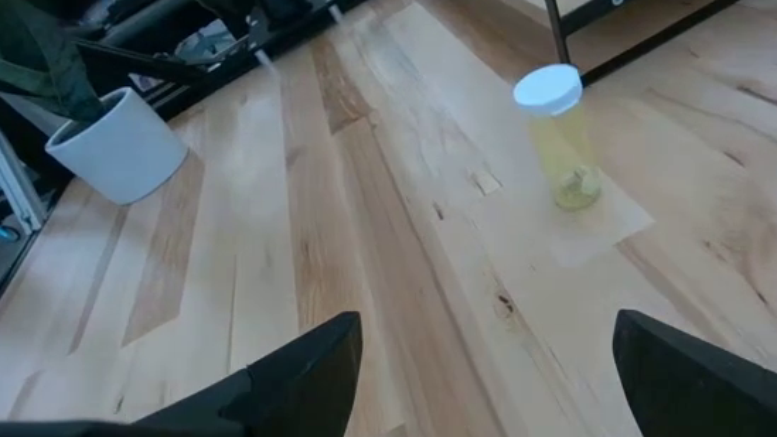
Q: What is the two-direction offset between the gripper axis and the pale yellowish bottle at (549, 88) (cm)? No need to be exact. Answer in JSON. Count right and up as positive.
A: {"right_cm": 3, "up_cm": 5}
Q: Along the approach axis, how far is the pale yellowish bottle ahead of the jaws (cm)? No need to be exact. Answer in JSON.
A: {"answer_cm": 9}
